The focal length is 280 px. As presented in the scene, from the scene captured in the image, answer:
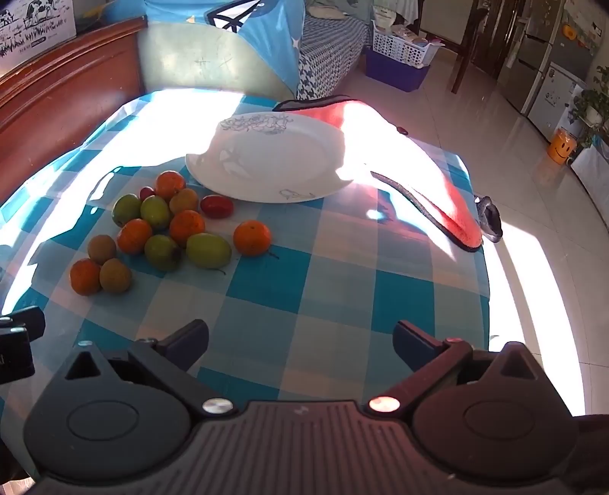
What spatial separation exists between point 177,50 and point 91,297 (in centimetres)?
45.4

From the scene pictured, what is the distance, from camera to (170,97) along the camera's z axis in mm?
426

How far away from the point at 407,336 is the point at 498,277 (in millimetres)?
802

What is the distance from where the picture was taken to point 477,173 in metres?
1.018

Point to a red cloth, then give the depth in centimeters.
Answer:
[426, 178], 28.4 centimeters

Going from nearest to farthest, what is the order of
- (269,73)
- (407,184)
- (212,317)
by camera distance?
(212,317), (407,184), (269,73)

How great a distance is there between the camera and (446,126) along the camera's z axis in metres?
1.254

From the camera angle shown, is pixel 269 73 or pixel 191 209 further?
pixel 269 73

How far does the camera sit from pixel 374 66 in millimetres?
1452

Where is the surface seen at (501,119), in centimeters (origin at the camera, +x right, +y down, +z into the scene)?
(159.6, -107.9, 162.9)

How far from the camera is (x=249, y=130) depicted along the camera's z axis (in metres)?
0.348

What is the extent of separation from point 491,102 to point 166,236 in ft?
9.475

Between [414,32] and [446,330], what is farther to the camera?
[414,32]

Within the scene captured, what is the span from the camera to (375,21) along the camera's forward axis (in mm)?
1222

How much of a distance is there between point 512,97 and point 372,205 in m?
3.271

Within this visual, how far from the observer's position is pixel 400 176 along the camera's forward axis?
29.6 cm

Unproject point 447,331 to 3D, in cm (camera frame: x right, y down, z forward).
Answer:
(12.3, 6.3, 20.9)

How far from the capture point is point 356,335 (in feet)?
0.660
